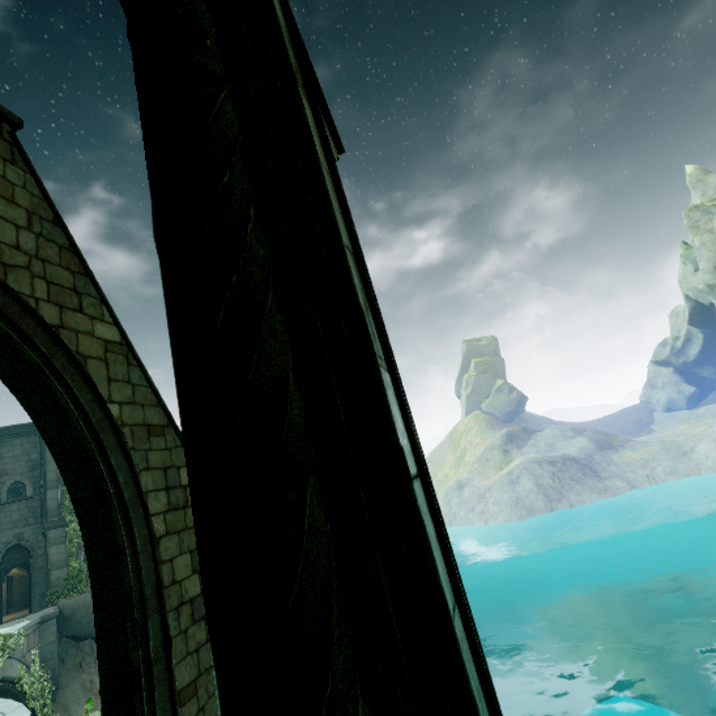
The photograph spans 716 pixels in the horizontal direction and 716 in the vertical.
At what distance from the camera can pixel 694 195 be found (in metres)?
52.2

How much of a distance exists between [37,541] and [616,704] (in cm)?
2631

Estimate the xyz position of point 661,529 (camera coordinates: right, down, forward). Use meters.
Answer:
(22.12, 12.43, 31.29)

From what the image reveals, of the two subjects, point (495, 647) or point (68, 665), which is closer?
point (68, 665)

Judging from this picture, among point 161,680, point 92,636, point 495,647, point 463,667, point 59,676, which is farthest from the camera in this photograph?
point 495,647

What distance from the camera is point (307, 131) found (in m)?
1.71

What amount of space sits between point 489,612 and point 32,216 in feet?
116

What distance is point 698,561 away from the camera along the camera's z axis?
28.1 meters

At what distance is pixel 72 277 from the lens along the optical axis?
5463mm

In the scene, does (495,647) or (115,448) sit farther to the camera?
(495,647)

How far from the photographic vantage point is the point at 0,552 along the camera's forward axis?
71.1 ft

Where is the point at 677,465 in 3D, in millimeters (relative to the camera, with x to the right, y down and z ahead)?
(28868, 9635, 38625)

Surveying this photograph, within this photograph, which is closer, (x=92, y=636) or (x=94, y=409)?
(x=94, y=409)

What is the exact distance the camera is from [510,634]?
28749 mm

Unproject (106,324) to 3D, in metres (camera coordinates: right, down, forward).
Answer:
(-3.53, -0.48, 5.79)

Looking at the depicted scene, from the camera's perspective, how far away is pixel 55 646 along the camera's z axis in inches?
744

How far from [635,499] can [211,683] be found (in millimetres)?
41064

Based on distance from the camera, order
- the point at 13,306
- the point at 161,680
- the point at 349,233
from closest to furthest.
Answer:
the point at 349,233 → the point at 13,306 → the point at 161,680

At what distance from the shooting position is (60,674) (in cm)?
1943

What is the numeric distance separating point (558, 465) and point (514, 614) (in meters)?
16.4

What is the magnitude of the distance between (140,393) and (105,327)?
1050mm

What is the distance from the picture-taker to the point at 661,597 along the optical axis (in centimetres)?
2536

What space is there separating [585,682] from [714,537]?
13.0 meters
